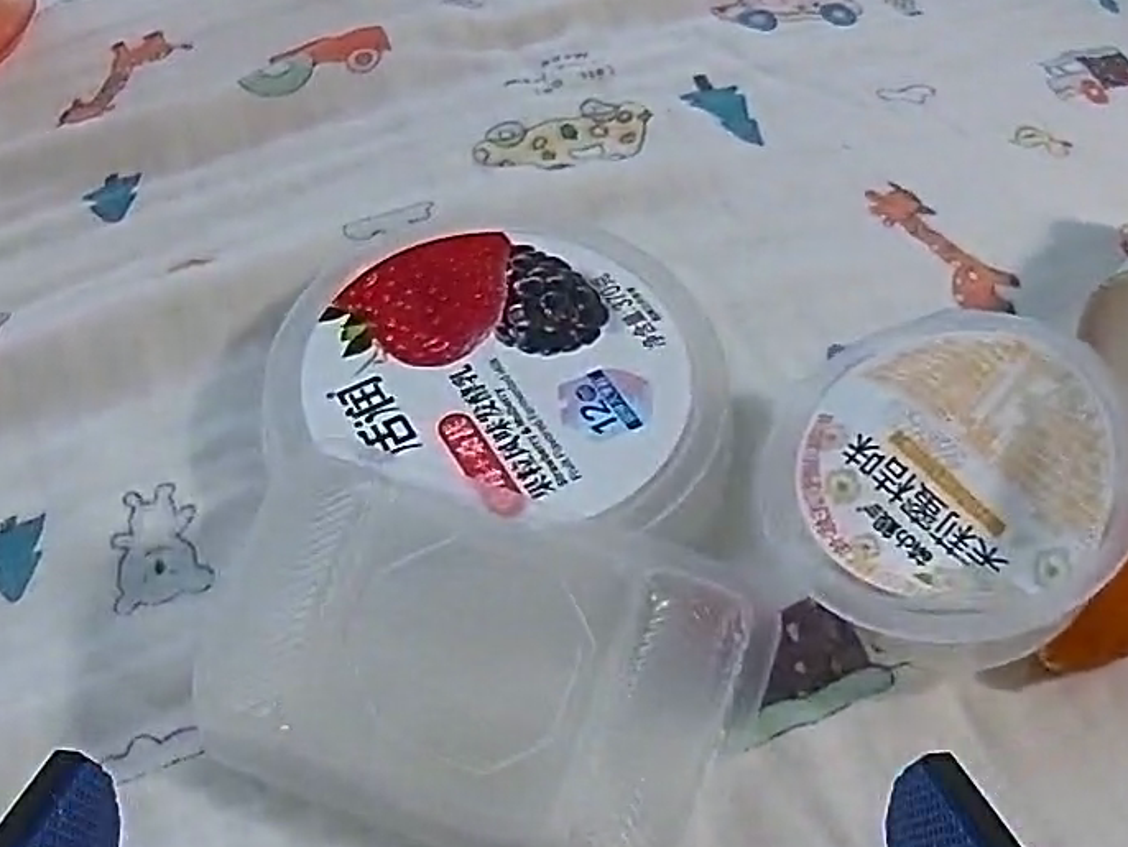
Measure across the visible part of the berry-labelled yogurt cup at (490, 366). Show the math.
Physical size ≈ 8.8 cm
Endpoints: (276, 343), (729, 392)
Size in pixels = √((729 - 276)² + (392 - 343)²) = 456 px
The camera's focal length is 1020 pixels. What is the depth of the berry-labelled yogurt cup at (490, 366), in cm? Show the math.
Depth = focal length · physical size / size in pixels = 1020 · 8.8 / 456 = 19.7 cm
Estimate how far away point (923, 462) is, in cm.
16.3
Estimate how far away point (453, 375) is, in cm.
19.0
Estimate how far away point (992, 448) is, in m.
0.161
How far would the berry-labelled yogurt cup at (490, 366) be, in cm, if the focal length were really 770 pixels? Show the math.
Depth = focal length · physical size / size in pixels = 770 · 8.8 / 456 = 14.9 cm
